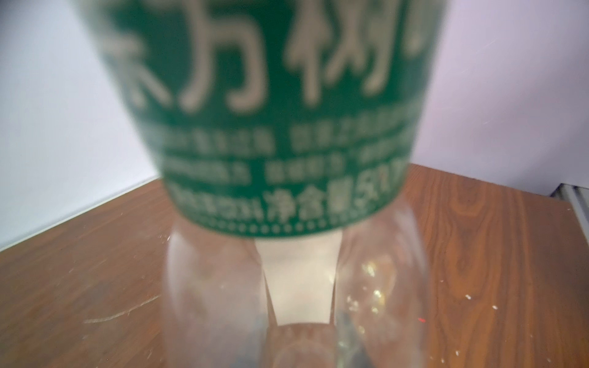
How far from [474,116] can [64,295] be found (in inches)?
27.35

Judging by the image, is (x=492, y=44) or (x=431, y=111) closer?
(x=492, y=44)

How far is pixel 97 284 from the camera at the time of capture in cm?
26.0

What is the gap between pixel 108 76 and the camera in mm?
389

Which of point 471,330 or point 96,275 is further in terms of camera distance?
point 96,275

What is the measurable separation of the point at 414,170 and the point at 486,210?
136mm

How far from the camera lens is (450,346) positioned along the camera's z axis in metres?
0.197

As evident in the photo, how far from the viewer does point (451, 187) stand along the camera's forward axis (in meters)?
0.390

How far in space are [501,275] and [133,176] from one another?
2.174 ft

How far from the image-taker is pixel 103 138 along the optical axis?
1.336 ft

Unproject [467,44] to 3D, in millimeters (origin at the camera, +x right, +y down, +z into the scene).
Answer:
(300, -252, 361)

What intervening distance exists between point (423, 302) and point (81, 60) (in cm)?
62.0

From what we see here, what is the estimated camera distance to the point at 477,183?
39.6 cm

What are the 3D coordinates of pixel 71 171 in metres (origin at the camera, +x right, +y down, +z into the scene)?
(-0.414, -0.048, 0.383)

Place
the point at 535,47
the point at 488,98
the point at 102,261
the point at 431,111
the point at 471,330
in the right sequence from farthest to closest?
the point at 431,111, the point at 488,98, the point at 535,47, the point at 102,261, the point at 471,330

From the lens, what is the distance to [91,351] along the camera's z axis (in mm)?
203

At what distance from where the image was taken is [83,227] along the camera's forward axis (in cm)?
33.9

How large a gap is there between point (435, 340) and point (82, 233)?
50.0 centimetres

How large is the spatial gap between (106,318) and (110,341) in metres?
0.030

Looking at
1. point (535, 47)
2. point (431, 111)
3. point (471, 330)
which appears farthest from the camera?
point (431, 111)

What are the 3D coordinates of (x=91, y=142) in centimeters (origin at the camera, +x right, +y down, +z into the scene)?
(-38.9, -10.1, 39.5)

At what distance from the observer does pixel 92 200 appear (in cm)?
41.6

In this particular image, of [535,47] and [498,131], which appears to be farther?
[498,131]
